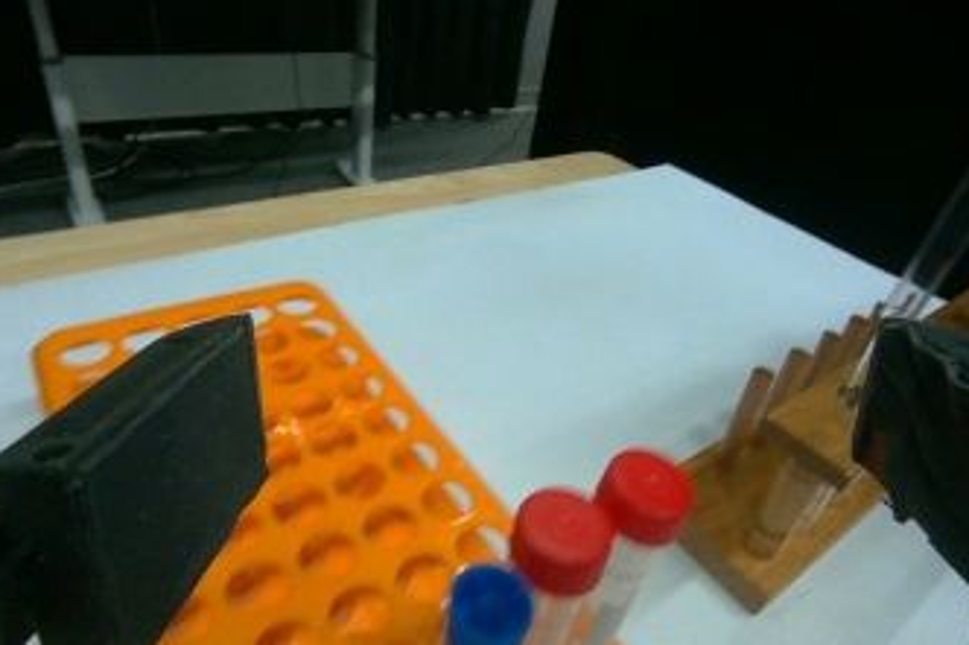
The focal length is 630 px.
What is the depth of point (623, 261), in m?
0.500
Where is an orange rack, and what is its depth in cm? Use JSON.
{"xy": [372, 515], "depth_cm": 21.4}
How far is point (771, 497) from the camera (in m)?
0.254
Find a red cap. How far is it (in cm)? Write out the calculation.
Location: (561, 532)
Endpoints: (545, 587), (576, 495)
Size in pixels = √((576 − 545)² + (587 − 495)²) = 97 px
Real size ≈ 1.9 cm
Distance from the camera = focal length × real size ÷ size in pixels = 630 × 1.9 ÷ 97 = 12.3 cm
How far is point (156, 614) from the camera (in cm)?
6.5
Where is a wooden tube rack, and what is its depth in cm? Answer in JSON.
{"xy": [789, 494], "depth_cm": 24.5}
